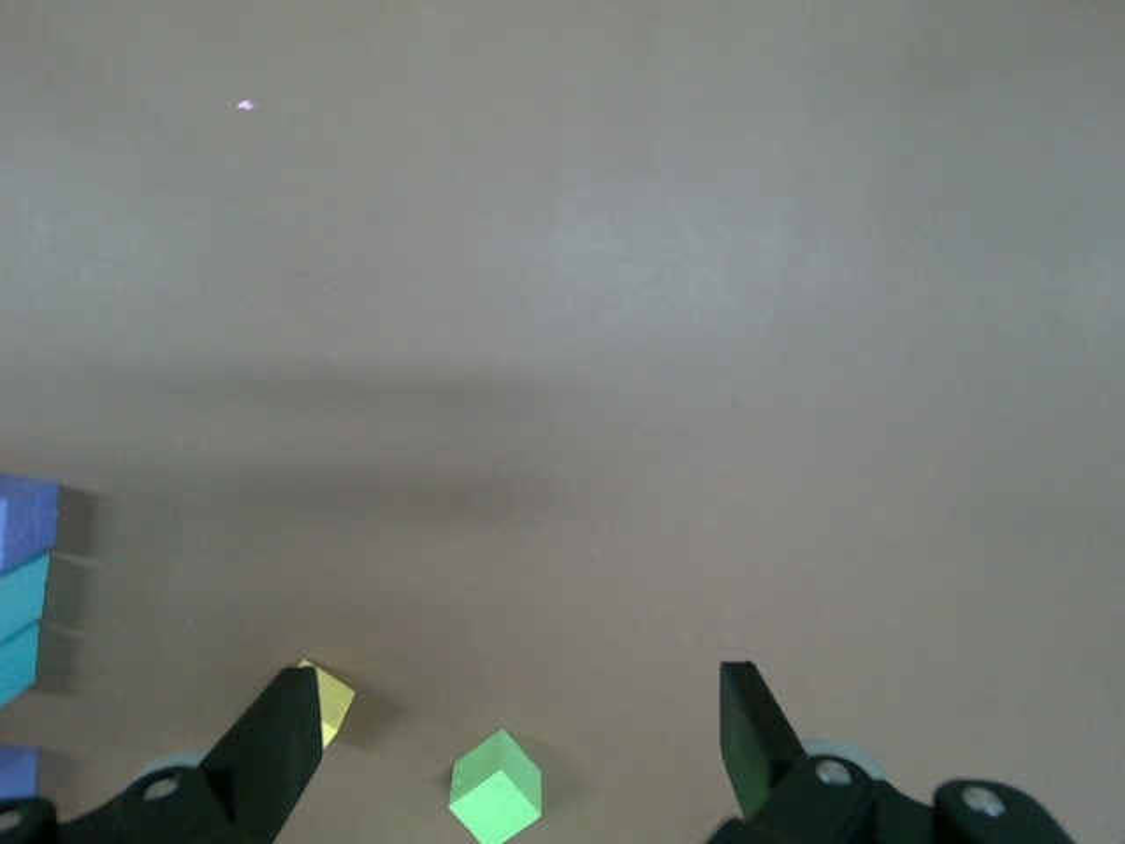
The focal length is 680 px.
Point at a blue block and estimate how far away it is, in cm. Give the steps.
Pixel: (29, 502)
Endpoints: (29, 479), (29, 558)
Size in the image = 558 − 479 = 79 px
True size ≈ 6.7 cm
Distance = focal length × true size / size in the image = 680 × 6.7 / 79 = 57.7 cm
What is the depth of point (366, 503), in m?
0.607
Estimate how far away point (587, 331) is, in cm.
58.8
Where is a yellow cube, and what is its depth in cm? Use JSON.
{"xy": [338, 695], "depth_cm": 60.3}
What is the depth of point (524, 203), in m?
0.569
